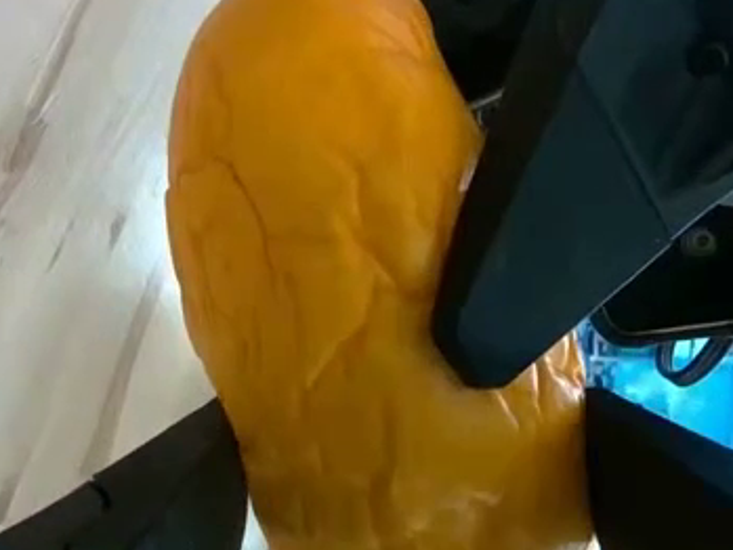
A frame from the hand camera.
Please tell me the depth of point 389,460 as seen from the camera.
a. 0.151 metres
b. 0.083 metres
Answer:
b. 0.083 metres
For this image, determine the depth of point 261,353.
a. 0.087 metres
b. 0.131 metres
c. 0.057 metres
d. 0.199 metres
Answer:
a. 0.087 metres
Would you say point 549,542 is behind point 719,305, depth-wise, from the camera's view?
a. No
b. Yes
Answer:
a. No
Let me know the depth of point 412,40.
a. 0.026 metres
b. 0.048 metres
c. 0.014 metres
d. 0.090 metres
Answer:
d. 0.090 metres
